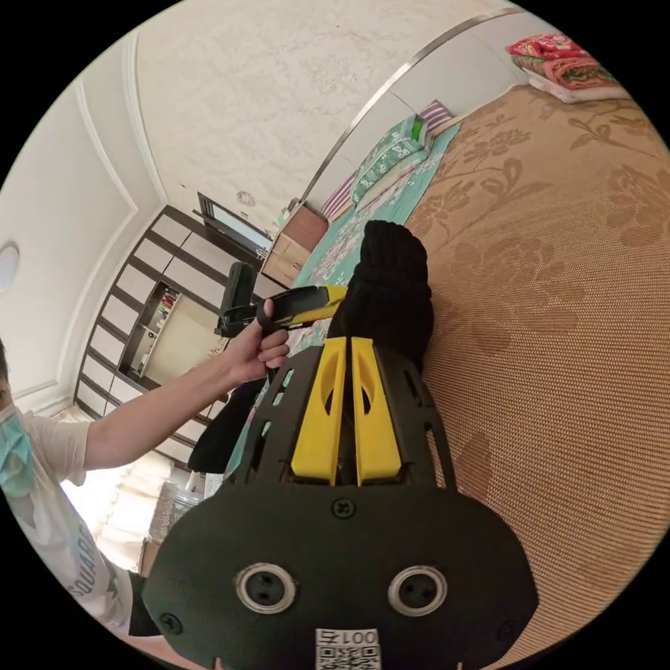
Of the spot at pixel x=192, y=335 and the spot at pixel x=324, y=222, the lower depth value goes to the spot at pixel x=324, y=222.
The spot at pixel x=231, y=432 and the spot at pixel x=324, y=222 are 1.5m apart.
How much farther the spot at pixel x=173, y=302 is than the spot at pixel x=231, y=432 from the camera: 2.1m.
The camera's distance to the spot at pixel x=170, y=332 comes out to 2.7m.
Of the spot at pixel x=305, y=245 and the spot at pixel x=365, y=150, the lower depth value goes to the spot at pixel x=365, y=150.
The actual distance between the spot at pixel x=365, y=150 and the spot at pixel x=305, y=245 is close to 0.8m.
